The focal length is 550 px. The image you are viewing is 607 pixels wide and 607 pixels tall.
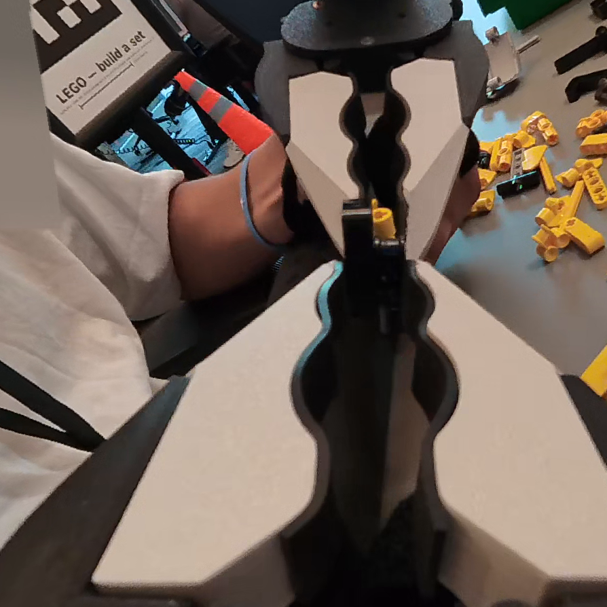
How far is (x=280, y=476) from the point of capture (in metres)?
0.08

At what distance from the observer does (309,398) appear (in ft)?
0.32

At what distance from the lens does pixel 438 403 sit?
0.10m

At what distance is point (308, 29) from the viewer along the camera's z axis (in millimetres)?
238

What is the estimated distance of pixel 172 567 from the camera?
67 mm

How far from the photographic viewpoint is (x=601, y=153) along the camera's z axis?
0.894 feet

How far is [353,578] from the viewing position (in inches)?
7.45

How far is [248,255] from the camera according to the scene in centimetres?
44.2

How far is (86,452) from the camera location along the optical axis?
308mm
